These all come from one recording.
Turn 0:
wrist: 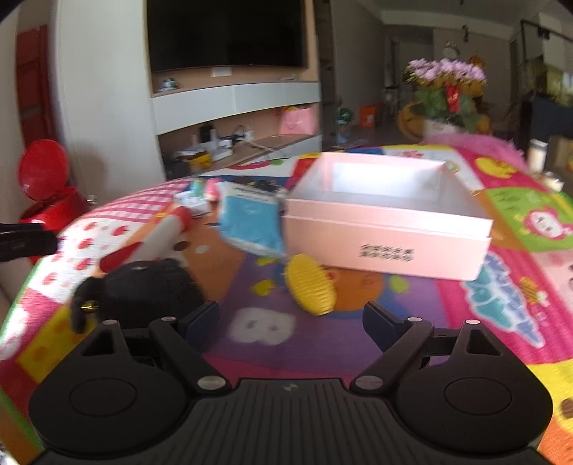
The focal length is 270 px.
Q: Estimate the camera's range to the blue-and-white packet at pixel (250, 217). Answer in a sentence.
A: The range from the camera to the blue-and-white packet at pixel (250, 217) is 27.4 cm.
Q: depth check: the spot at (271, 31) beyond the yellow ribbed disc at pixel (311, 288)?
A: Yes
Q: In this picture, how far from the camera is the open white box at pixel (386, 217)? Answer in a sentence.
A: The z-distance from the camera to the open white box at pixel (386, 217) is 22.8 cm.
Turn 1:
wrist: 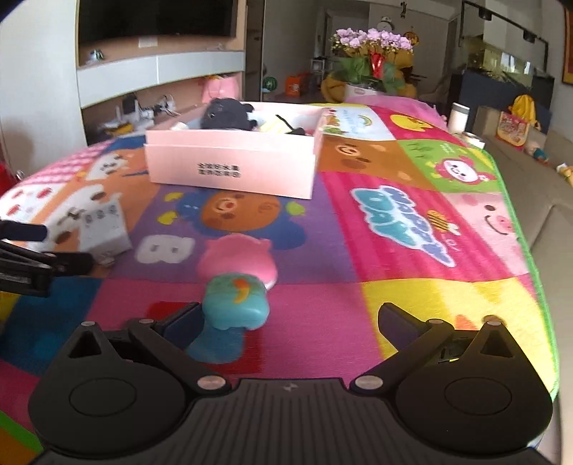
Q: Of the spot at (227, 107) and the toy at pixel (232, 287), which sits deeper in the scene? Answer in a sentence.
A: Comparing the toy at pixel (232, 287) and the spot at (227, 107), the more distant object is the spot at (227, 107).
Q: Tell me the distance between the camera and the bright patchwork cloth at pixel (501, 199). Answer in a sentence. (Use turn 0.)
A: Judging by eye, the bright patchwork cloth at pixel (501, 199) is 38.4 cm from the camera.
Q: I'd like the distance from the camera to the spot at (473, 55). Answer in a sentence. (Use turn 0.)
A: The spot at (473, 55) has a depth from the camera of 330.5 cm.
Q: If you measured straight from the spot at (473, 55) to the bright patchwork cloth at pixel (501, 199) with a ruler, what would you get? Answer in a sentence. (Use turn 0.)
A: The estimated distance from the bright patchwork cloth at pixel (501, 199) to the spot at (473, 55) is 557.2 cm.
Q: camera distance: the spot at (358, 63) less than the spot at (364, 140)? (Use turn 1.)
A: No
